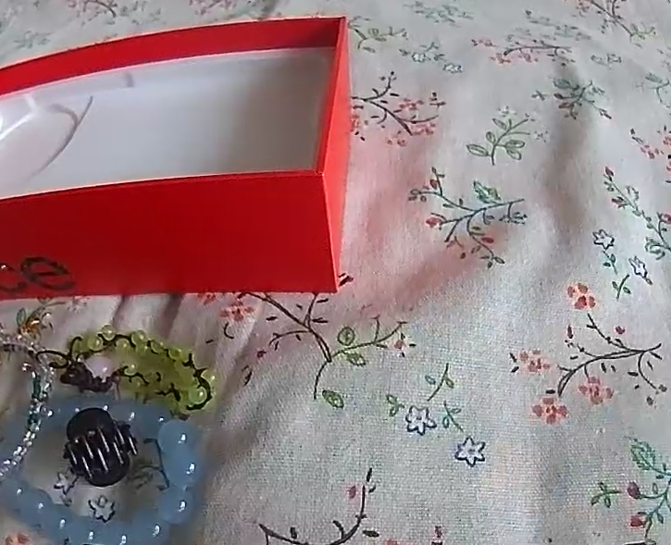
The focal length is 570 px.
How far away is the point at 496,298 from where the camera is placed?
0.188 m

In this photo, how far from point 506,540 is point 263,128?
15.6 centimetres

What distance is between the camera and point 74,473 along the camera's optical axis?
16.6 cm

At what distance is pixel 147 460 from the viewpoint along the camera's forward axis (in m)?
0.169

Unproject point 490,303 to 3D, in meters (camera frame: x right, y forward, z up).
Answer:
(0.052, 0.186, -0.010)

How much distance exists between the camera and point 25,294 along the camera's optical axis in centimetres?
21.0

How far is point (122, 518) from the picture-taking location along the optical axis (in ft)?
0.514

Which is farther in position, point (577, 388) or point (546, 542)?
point (577, 388)

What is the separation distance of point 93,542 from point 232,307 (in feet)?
0.303

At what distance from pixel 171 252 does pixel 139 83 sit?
0.090m

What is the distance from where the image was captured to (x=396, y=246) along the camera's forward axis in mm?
211

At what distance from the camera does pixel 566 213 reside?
0.216 metres

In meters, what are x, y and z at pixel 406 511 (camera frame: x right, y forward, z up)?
(0.020, 0.150, -0.067)

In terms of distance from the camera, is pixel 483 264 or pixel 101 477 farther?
pixel 483 264

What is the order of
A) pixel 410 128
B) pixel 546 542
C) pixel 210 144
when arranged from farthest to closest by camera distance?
pixel 410 128 → pixel 210 144 → pixel 546 542

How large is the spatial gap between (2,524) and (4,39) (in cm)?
40.0

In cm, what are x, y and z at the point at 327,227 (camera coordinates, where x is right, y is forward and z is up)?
(-0.3, 17.1, 1.4)

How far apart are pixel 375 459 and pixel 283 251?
0.232 feet

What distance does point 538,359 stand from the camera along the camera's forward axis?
179 millimetres

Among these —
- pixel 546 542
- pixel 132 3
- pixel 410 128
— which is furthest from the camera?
pixel 132 3

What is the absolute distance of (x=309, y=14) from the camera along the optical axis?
13.28 inches

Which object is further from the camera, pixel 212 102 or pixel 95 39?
pixel 95 39

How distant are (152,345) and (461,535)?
122 mm
